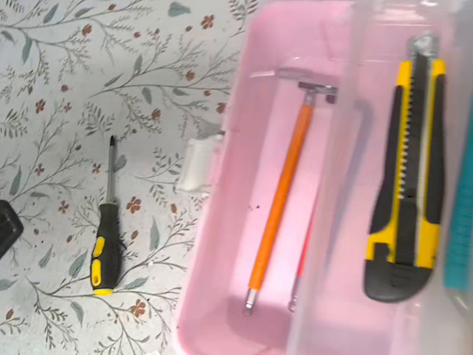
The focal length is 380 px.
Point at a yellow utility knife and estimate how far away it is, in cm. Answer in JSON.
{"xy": [406, 178], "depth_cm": 22.5}
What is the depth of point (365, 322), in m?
0.295
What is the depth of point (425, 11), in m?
0.244
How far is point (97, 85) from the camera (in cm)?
44.8
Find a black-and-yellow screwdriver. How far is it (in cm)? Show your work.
Position in the image: (107, 231)
Edges: (103, 295), (117, 161)
Size in the image = √((117 − 103)² + (295 − 161)²) = 135 px
Real size ≈ 13.2 cm
Depth = focal length × real size ÷ size in the image = 380 × 13.2 ÷ 135 = 37.2 cm
